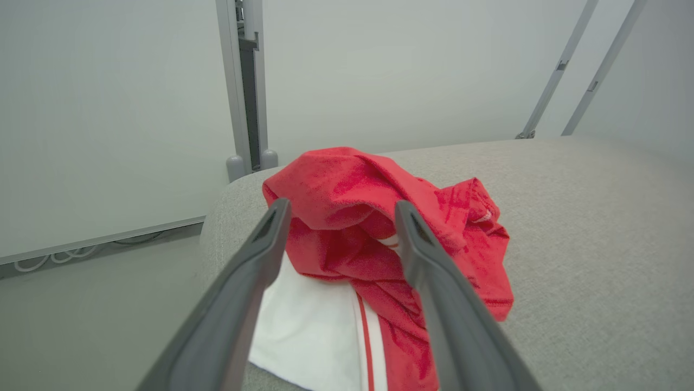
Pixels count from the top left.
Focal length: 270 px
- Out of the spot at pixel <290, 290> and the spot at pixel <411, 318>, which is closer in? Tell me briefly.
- It looks like the spot at pixel <411, 318> is nearer.
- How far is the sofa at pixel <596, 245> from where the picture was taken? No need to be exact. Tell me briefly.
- The depth is 287 mm.
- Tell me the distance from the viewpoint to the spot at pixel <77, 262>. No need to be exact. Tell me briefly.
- Roughly 609 mm.
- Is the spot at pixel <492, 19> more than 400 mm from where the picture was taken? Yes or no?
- Yes
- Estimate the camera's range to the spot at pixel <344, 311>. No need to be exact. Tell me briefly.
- It's roughly 204 mm from the lens.
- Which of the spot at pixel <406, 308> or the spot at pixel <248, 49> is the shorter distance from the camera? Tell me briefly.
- the spot at pixel <406, 308>
